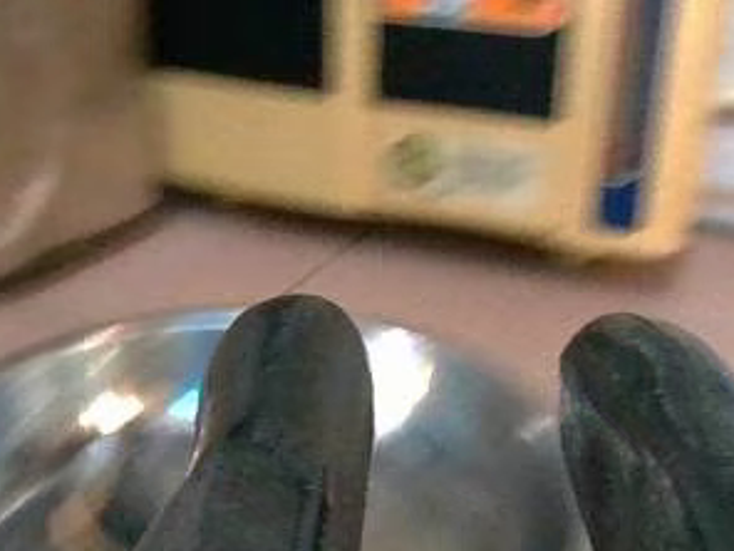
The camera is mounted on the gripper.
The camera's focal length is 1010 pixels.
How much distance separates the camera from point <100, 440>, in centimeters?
around 26.5 cm
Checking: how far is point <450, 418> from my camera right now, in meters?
around 0.261 m
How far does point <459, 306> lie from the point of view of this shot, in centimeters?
around 36.8 cm
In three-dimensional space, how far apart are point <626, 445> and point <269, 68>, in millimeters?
around 324 mm
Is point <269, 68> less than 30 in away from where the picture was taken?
yep
